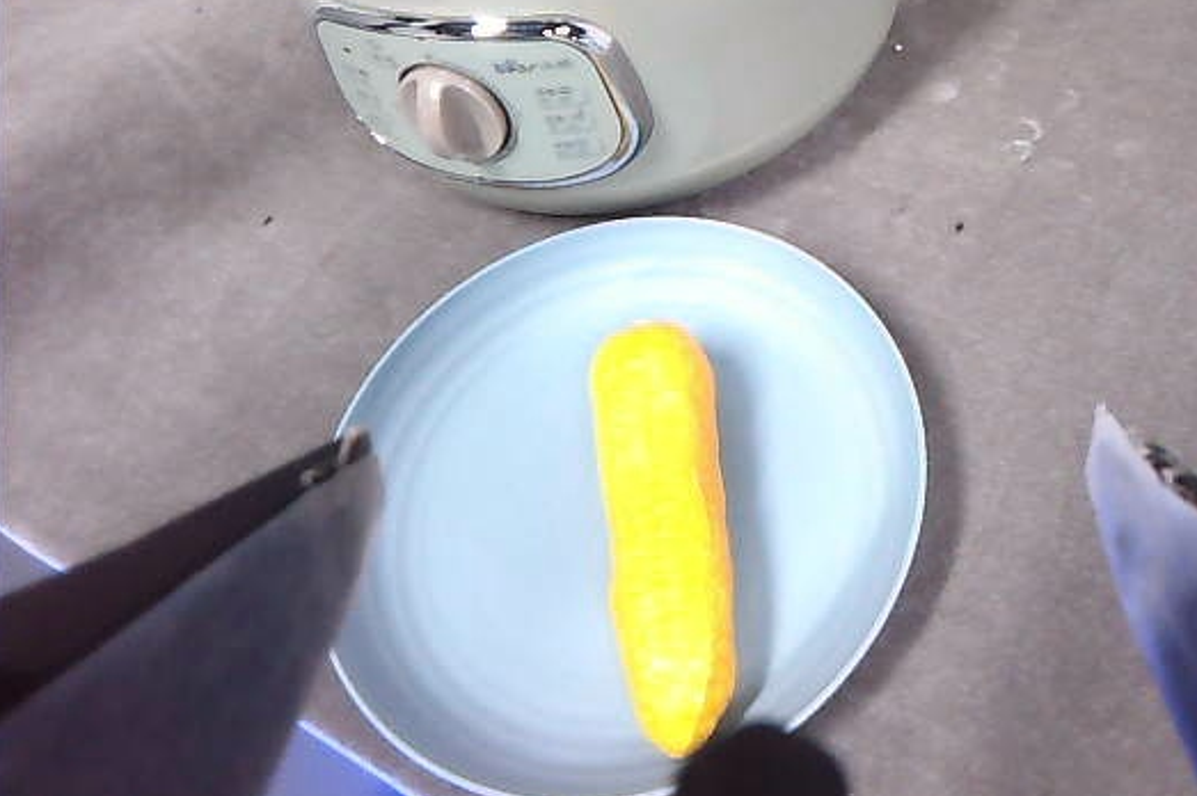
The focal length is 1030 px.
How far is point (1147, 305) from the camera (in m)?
0.362
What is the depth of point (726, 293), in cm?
38.5
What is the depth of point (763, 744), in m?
0.292
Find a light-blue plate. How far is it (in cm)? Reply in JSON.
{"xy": [474, 650], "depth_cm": 32.5}
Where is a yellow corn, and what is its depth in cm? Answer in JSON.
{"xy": [651, 383], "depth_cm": 32.8}
